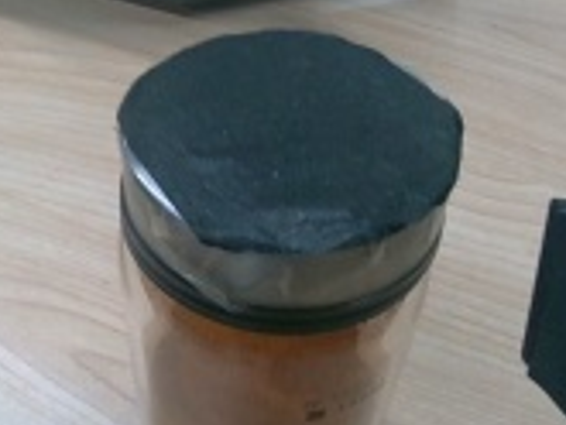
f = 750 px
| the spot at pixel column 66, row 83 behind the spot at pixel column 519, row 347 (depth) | 0.08 meters |
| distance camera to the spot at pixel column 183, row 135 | 0.13 meters |
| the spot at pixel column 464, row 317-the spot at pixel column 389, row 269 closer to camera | the spot at pixel column 389, row 269 |
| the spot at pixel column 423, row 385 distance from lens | 0.24 meters |
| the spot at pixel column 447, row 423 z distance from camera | 0.23 meters |
